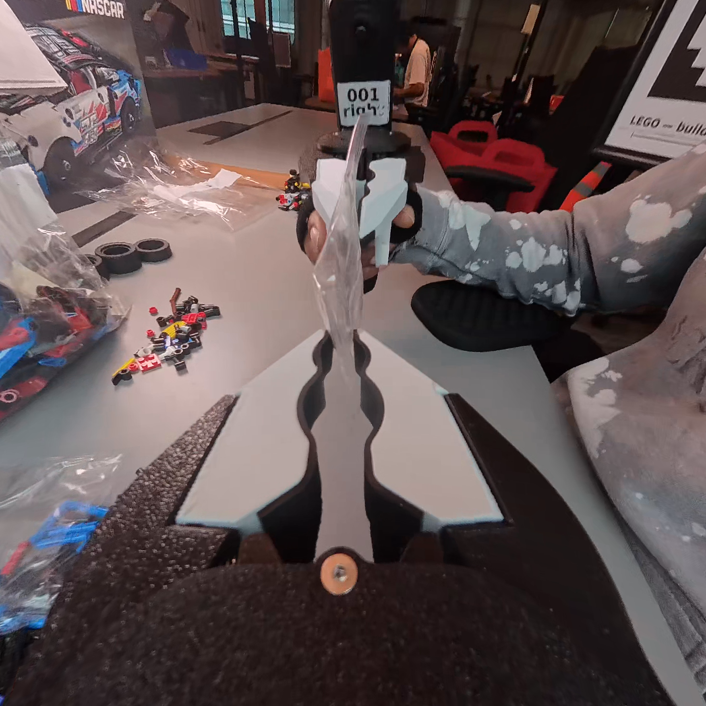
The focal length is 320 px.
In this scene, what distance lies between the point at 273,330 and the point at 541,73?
22.295 feet

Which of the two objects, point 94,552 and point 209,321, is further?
point 209,321

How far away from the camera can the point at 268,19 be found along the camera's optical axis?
4539mm

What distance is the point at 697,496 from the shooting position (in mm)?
178

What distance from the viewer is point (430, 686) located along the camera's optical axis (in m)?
0.039

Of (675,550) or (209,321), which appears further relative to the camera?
(209,321)

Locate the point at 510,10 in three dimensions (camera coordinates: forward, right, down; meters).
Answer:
(4.790, 2.206, -4.820)

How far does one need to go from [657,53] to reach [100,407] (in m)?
0.869

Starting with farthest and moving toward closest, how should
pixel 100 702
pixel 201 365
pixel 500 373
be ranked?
pixel 500 373 > pixel 201 365 > pixel 100 702

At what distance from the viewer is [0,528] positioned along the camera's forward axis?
179 mm

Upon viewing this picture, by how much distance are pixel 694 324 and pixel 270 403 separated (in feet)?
0.992

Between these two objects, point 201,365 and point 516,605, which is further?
point 201,365

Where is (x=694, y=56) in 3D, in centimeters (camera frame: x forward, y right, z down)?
(48.7, 48.8, -42.3)

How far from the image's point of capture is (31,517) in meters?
0.184

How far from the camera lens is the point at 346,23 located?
0.215 metres

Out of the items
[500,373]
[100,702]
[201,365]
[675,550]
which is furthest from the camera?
[500,373]

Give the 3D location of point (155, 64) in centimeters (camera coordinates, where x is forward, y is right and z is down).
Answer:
(256.3, -151.8, -220.6)

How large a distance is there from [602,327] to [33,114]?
6.922 feet

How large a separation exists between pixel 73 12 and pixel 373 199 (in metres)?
0.600

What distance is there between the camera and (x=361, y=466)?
0.237 meters

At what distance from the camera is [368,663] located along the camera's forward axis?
0.041m

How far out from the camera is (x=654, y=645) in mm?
174

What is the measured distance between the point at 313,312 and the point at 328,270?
0.843ft
